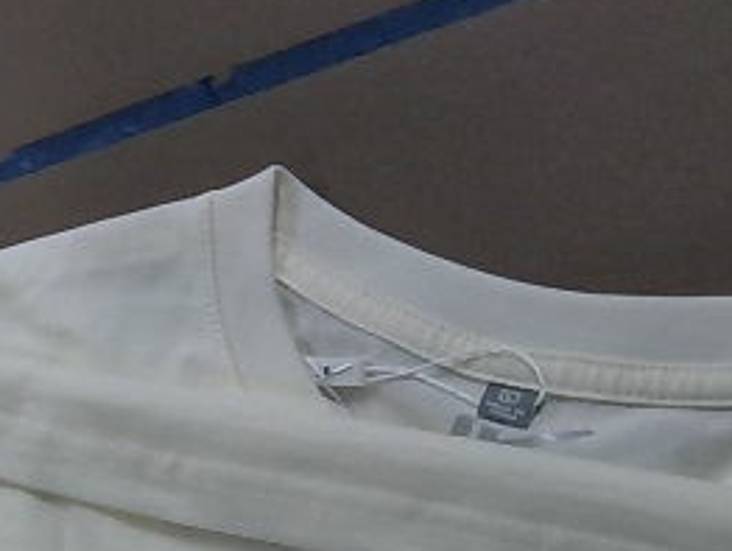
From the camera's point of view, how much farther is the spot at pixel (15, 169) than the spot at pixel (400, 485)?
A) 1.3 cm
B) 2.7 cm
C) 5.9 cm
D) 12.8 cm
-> C) 5.9 cm
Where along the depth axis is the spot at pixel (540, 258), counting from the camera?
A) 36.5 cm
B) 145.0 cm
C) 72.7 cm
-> A) 36.5 cm
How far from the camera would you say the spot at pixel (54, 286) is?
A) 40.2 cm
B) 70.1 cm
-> A) 40.2 cm
